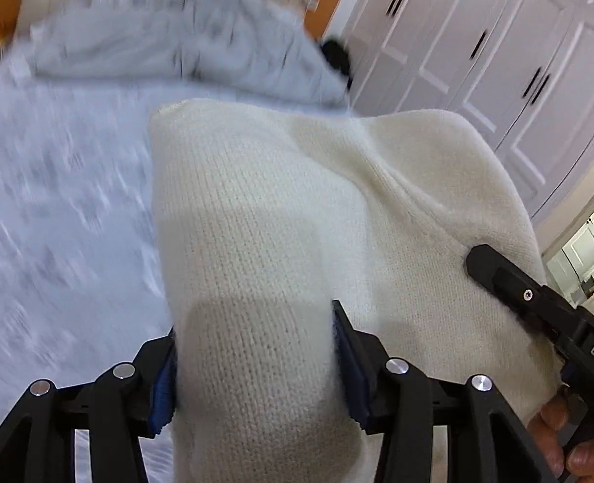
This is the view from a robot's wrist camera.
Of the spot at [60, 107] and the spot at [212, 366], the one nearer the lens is the spot at [212, 366].
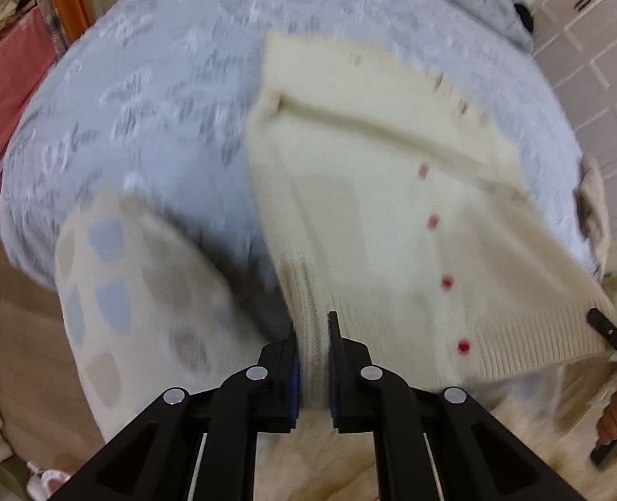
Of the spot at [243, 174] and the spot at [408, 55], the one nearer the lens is the spot at [243, 174].
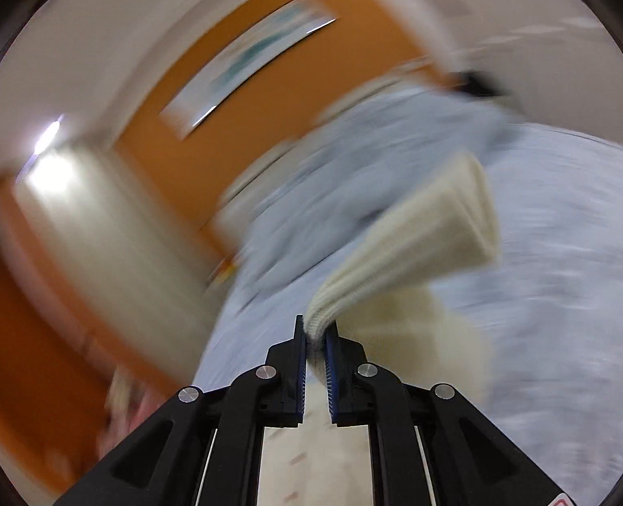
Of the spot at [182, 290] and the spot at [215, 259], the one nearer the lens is the spot at [182, 290].
